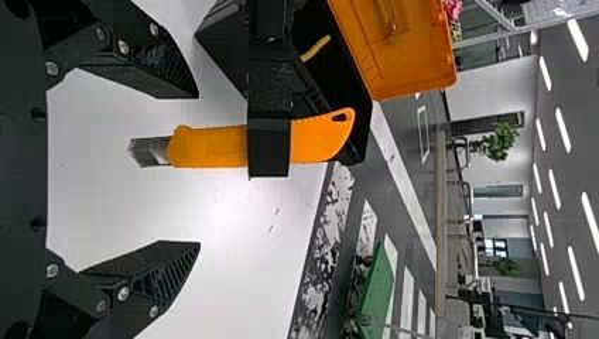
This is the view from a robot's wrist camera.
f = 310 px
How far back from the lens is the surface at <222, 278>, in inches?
Roughly 18.2 inches
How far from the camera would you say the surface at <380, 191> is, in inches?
Roughly 141.0 inches
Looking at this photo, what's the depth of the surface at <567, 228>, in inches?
Roughly 276.0 inches
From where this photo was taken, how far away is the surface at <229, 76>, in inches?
Roughly 19.9 inches
